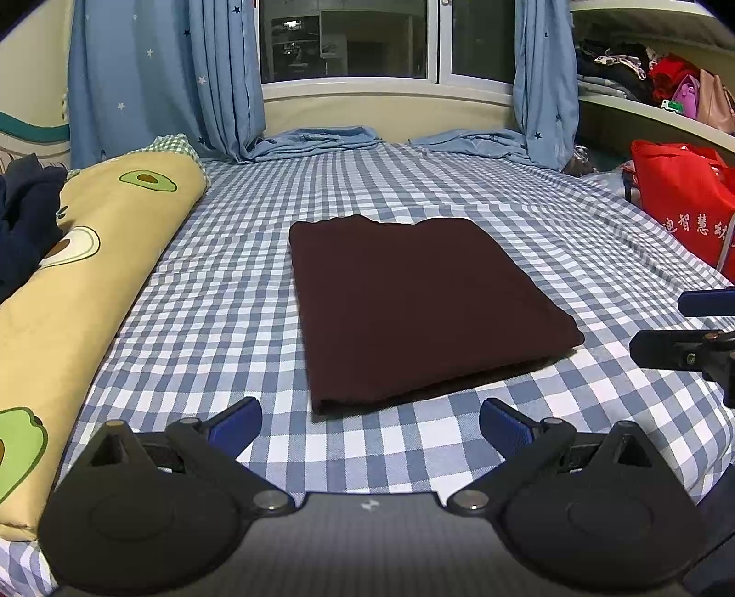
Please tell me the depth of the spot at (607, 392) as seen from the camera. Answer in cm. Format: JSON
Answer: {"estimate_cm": 28.8}
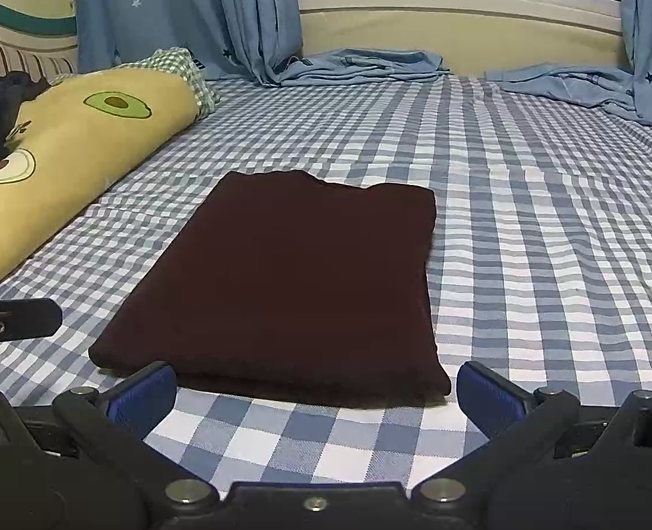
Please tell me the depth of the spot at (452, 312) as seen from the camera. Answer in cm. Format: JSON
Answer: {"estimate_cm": 38.9}
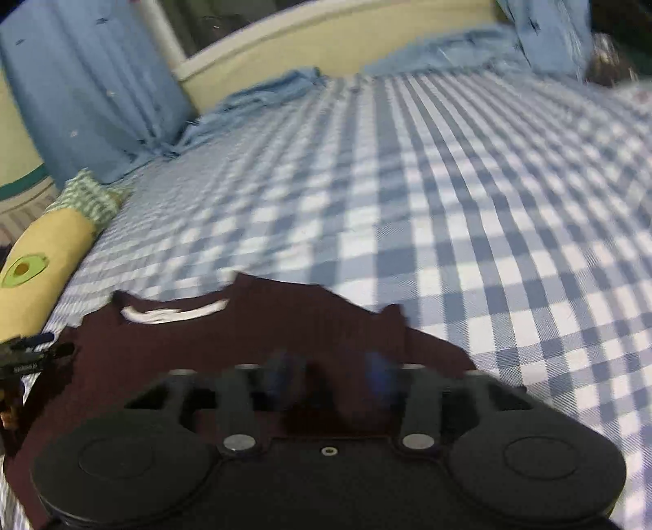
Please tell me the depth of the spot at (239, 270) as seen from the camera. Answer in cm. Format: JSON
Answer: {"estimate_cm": 29.8}
